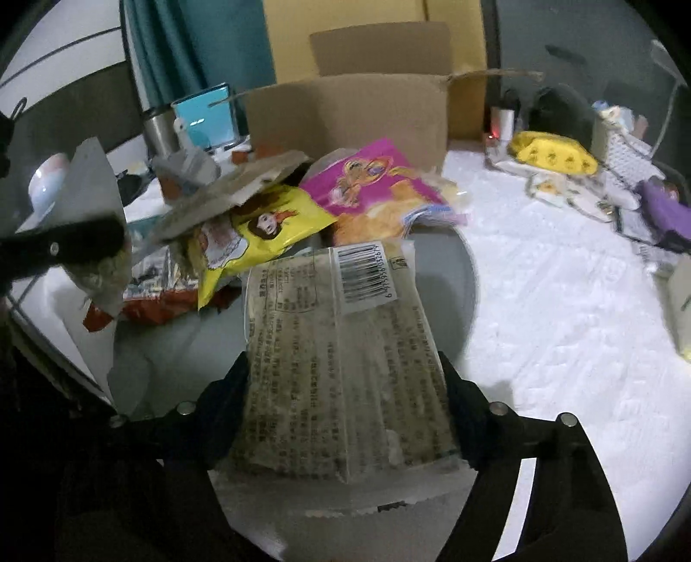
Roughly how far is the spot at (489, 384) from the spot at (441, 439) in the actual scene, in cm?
6.3 centimeters
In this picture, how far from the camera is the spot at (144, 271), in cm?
17.3 centimeters
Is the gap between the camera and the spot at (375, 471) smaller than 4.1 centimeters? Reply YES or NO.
NO
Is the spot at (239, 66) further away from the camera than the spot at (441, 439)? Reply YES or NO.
YES
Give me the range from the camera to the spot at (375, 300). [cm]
10.9 centimeters
